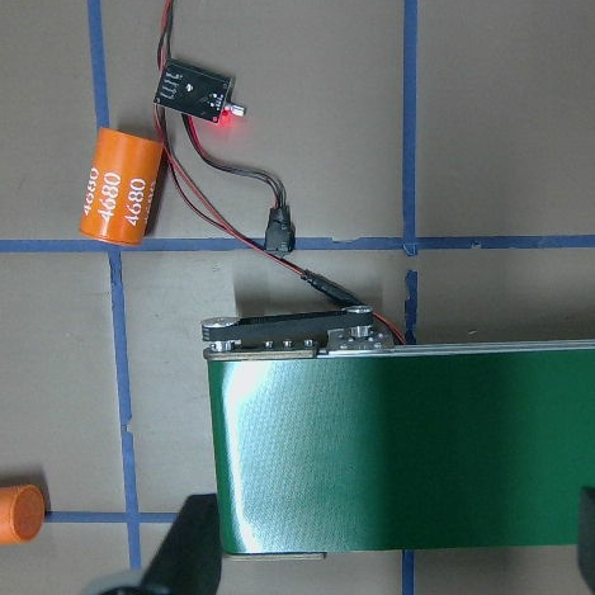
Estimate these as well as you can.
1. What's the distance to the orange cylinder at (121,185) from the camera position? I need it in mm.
427 millimeters.
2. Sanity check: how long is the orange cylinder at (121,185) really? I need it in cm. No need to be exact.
8 centimeters.
